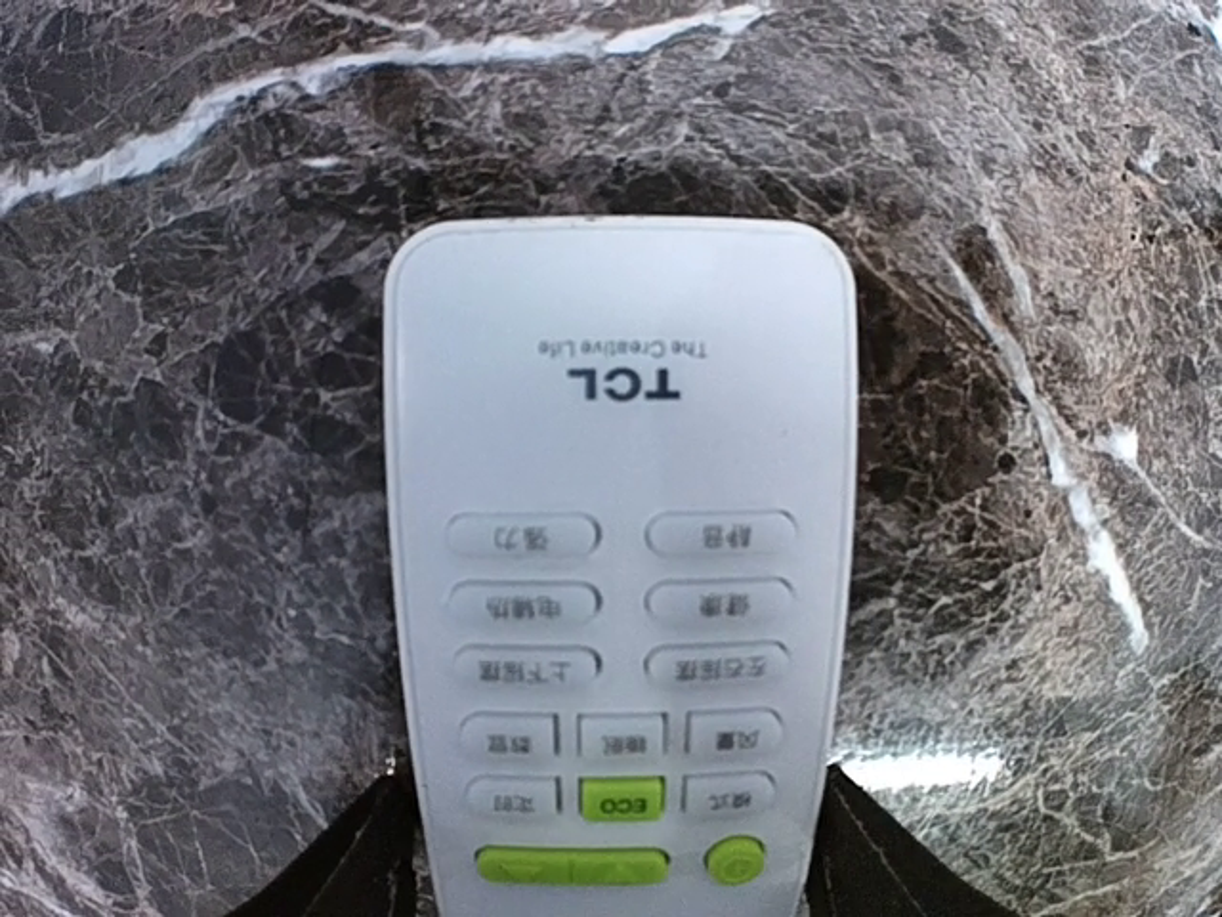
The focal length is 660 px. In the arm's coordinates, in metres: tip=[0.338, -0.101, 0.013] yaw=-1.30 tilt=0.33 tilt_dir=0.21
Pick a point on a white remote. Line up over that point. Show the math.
White remote: pixel (621, 392)
Going straight down, the gripper lands at: (610, 808)
Error right in the image ~ 0.002 m
Error up in the image ~ 0.063 m
Image right, in the arm's axes = (cos(yaw), sin(yaw)) = (cos(-1.30), sin(-1.30)) = (0.267, -0.964)
Image up, in the arm's axes = (-sin(yaw), cos(yaw)) = (0.964, 0.267)
Move = error right * image right + error up * image up = 0.002 * (0.267, -0.964) + 0.063 * (0.964, 0.267) = (0.061, 0.015) m
Goal = tip + move = (0.338, -0.101) + (0.061, 0.015) = (0.399, -0.086) m
Length of the move = sqrt(0.061**2 + 0.015**2) = 0.063 m
Already lined up (within 0.02 m)? 0.063 >= 0.02, so no
